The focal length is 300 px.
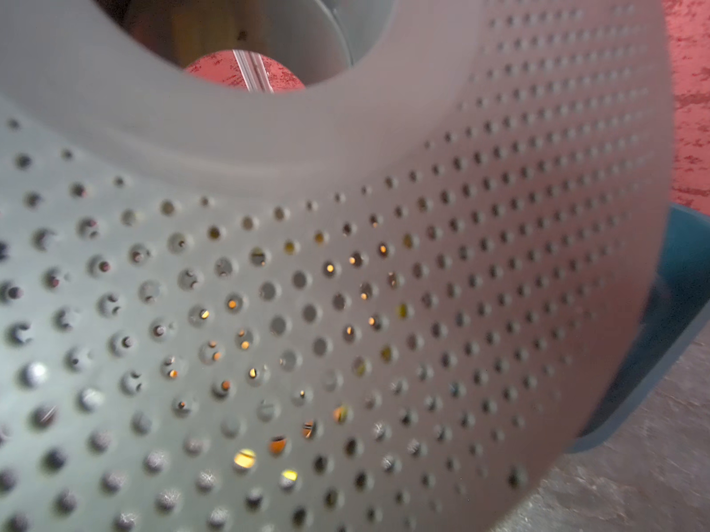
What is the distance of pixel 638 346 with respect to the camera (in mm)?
266

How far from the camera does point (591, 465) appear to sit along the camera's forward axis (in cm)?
23.2

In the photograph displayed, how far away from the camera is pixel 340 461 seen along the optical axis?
5.1 cm

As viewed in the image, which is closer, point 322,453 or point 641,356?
point 322,453

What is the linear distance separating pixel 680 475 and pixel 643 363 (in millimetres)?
69

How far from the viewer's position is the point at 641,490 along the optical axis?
221 mm

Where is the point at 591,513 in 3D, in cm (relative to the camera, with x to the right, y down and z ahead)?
(15.5, 15.4, 21.7)

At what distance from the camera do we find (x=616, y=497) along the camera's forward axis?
0.723 ft

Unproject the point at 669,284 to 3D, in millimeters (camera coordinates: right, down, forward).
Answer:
(275, 15, 290)

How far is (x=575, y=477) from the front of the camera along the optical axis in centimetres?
22.9

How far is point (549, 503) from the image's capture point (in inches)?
8.78

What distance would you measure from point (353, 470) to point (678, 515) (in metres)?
0.282

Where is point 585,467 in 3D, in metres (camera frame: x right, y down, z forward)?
(0.163, 0.134, 0.232)

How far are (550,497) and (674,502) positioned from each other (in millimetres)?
70

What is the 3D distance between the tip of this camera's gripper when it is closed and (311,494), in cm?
4.7

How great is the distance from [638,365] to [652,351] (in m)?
0.013

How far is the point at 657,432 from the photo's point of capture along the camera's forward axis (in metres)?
0.239

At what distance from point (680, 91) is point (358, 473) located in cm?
38.2

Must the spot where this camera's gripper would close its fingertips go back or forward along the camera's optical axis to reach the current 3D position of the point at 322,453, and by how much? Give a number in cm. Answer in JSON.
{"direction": "back", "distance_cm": 4.4}

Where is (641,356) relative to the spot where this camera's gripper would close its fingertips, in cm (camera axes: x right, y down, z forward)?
(22.8, 1.7, 15.8)

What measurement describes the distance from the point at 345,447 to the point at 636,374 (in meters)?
0.260

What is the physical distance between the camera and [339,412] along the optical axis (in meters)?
0.052
